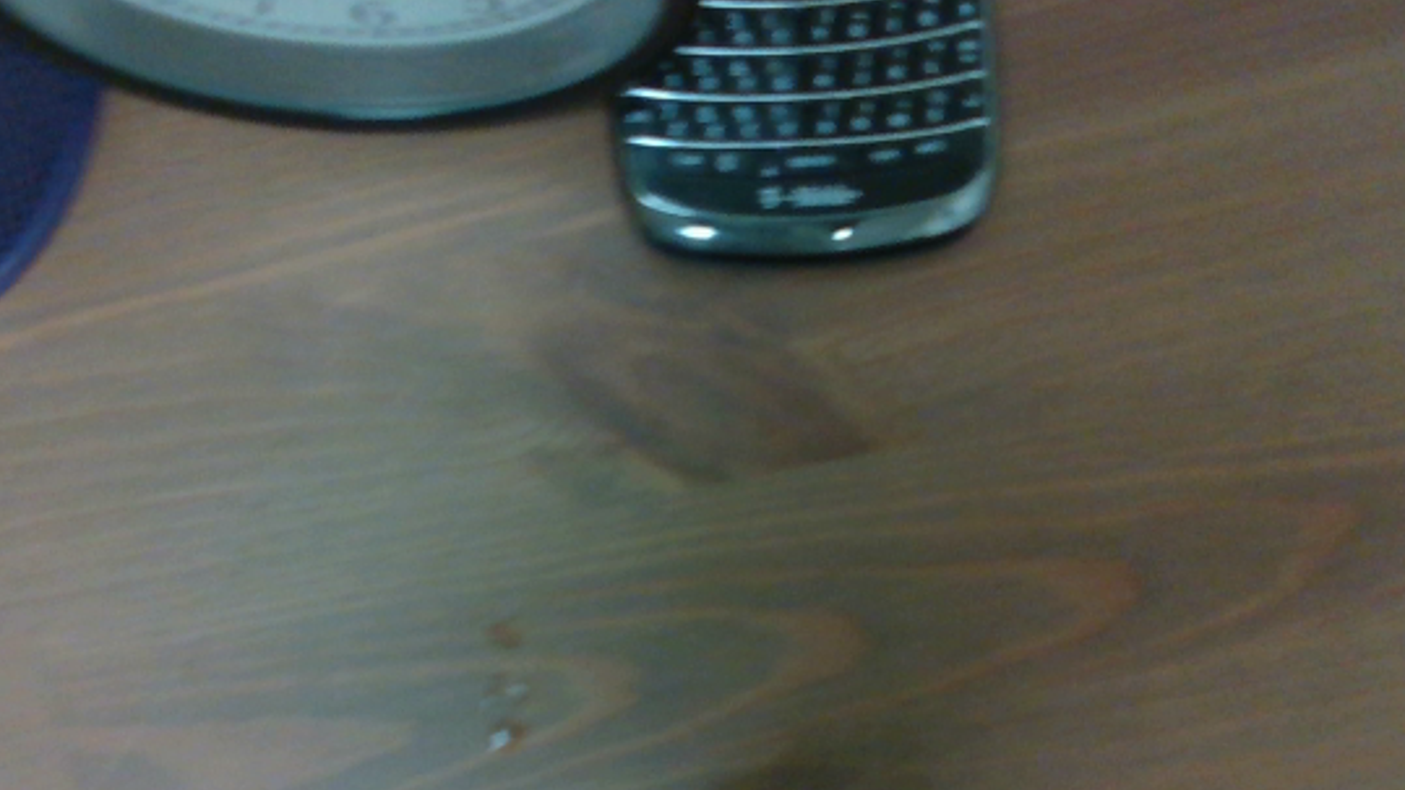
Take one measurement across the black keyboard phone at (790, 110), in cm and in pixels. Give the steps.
True size ≈ 5.8 cm
Opposite edges: (616, 110), (994, 110)
Size in the image = 994 - 616 = 378 px
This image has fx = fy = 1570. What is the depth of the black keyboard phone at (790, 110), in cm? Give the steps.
Depth = focal length * true size / size in the image = 1570 * 5.8 / 378 = 24.1 cm
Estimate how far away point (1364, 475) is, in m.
0.261
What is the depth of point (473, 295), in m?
0.259
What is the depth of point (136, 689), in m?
0.265
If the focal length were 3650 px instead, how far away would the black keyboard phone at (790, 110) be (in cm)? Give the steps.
Depth = focal length * true size / size in the image = 3650 * 5.8 / 378 = 56.0 cm
